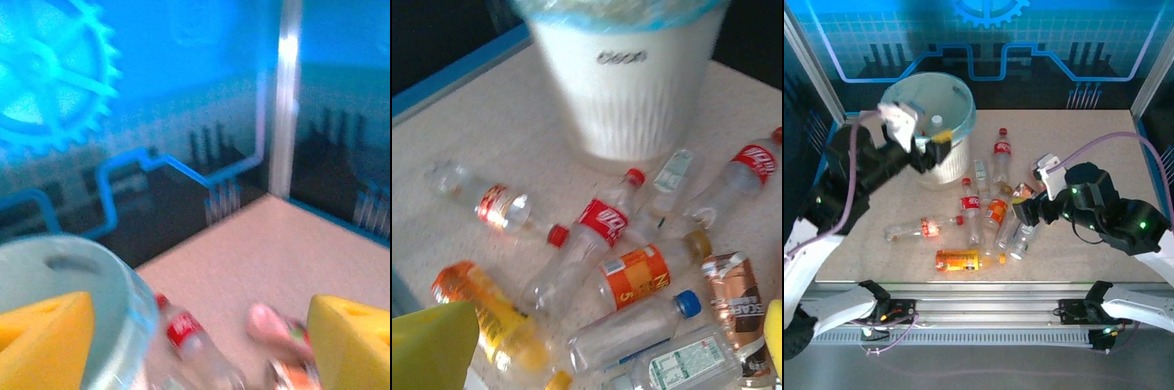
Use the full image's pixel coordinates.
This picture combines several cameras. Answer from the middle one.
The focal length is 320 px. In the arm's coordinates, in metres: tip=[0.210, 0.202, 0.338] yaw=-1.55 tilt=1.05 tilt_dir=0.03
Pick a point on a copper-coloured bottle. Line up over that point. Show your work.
Copper-coloured bottle: pixel (733, 297)
Spot straight below the gripper: (625, 385)
Offset right in the image ≈ 0.125 m
Offset up in the image ≈ 0.084 m
Image right, in the arm's axes = (cos(yaw), sin(yaw)) = (cos(-1.55), sin(-1.55)) = (0.021, -1.000)
Image up, in the arm's axes = (-sin(yaw), cos(yaw)) = (1.000, 0.021)
Move = offset right × image right + offset up × image up = 0.125 × (0.021, -1.000) + 0.084 × (1.000, 0.021) = (0.087, -0.123) m
New position = tip + move = (0.210, 0.202) + (0.087, -0.123) = (0.297, 0.079) m
Length of the move = √(0.087² + (-0.123)²) = 0.151 m
Lined up to begin with (within 0.02 m)? 0.151 ≥ 0.02, so no
